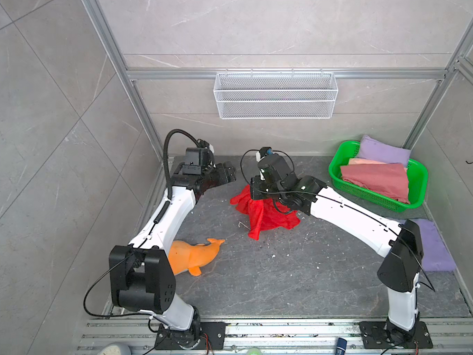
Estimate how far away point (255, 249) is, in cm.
93.1
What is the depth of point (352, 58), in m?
0.904
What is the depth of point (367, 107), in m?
1.064
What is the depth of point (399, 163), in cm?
106.6
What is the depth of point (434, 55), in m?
0.904
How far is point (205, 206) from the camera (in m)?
1.048
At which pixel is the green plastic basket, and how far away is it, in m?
(417, 174), 1.057 m
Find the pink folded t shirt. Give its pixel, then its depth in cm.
(390, 181), 100.4 cm
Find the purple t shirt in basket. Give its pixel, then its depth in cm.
(369, 148), 109.3 cm
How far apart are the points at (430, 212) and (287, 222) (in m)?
0.633
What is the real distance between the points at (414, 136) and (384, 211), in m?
0.399
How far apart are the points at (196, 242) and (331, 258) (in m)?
0.506
